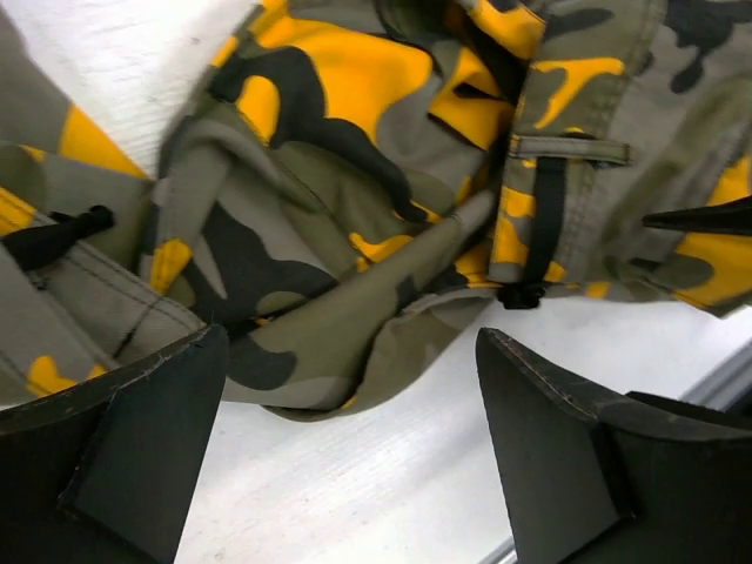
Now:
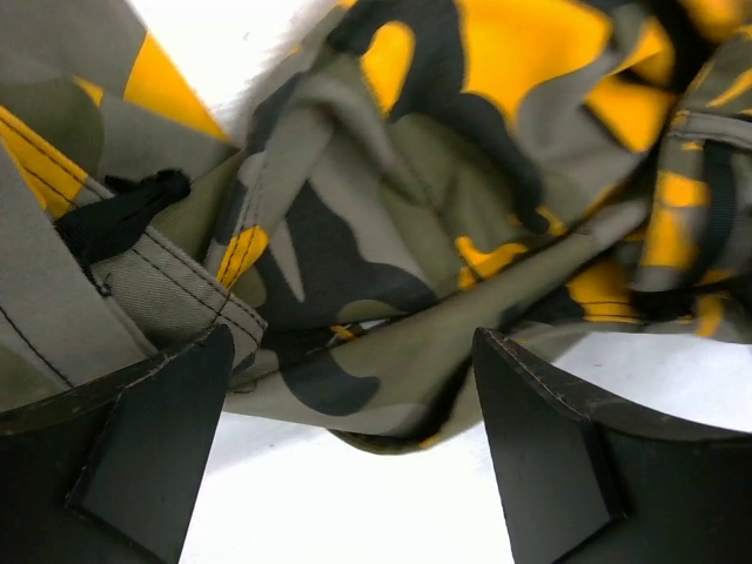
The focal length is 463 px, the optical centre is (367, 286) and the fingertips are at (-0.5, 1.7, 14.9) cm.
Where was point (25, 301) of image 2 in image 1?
out of view
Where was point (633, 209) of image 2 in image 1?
[487, 201]
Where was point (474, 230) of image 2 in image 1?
[362, 227]
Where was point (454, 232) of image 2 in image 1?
[347, 230]
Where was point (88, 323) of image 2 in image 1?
[35, 324]
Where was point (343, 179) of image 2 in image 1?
[247, 198]
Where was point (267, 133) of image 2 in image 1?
[167, 163]
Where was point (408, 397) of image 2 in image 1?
[328, 371]
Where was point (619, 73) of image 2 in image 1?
[453, 90]
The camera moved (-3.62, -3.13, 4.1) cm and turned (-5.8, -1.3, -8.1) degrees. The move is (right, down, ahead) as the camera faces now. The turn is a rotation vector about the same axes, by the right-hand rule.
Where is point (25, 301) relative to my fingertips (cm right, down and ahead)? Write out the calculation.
Same point in image 1: out of view, so can't triangulate
Depth: about 12.9 cm
Right of the camera: about -9.7 cm
Down from the camera: about 0.4 cm
Offset = (right, down, depth) - fingertips = (-9.7, 0.4, 12.9) - (-0.5, 1.7, 14.9) = (-9.2, -1.3, -2.0) cm
Would the fingertips close on that exact spot? no
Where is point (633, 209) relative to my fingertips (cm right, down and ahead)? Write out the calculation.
Same point in image 1: (487, 201)
Lens distortion: small
Corrected for the turn = (487, 201) rotated by (5.8, 1.3, 8.1) degrees = (516, 170)
Disparity in x = 516 - 633 = -117 px
Pixels from centre = 516 - 367 = 149 px
Depth = (focal length * move right - pixels from centre * move ahead) / disparity = (463 * (-3.62) - 149 * 4.1) / (-117) = (-1676.06 - 610.9) / (-117) = -2286.96 / (-117) = 19.5 cm
Right of the camera = (x - centre x) * depth / focal length = (633 - 367) * 19.5 / 463 = 11.2 cm
Down from the camera = (y - centre y) * depth / focal length = (209 - 286) * 19.5 / 463 = -3.2 cm
Offset = (right, down, depth) - fingertips = (11.2, -3.2, 19.5) - (-0.5, 1.7, 14.9) = (11.7, -4.9, 4.6) cm
Would the fingertips close on that exact spot? no
